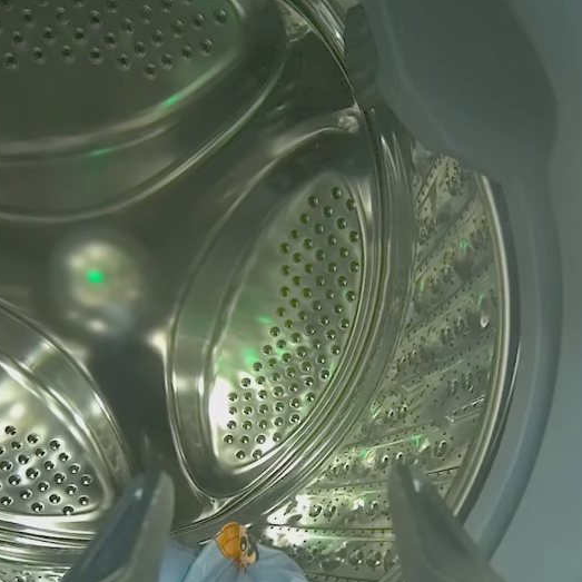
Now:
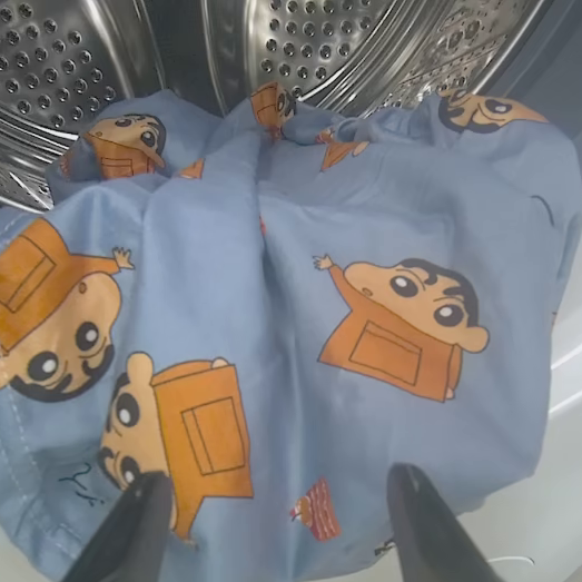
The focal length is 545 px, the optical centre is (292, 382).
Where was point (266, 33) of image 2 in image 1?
[226, 417]
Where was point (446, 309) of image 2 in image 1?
out of view
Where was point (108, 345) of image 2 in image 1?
out of view
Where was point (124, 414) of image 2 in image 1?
out of view
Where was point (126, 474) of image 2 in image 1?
out of view
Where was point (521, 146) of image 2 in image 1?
out of view
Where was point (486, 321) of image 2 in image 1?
out of view
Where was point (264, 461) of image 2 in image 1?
out of view
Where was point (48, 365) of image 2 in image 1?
out of view
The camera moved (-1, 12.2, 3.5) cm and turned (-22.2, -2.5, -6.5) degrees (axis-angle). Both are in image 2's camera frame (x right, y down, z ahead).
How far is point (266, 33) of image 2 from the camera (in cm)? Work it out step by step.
In image 1: (226, 417)
Lens distortion: small
With the camera's turn undone = (226, 417) rotated by (22.2, 2.5, 6.5) degrees = (256, 193)
Parallax in y = 193 - 33 = 160 px
Pixels from centre = 193 - 382 = -189 px
Depth = (focal length * move down - pixels from centre * move ahead) / parallax = (545 * 12.2 - (-189) * 3.5) / 160 = (6649 - (-661.5)) / 160 = 7310.5 / 160 = 45.7 cm
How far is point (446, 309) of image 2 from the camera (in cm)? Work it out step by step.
In image 1: out of view, so can't triangulate
Estimated depth: about 16.2 cm
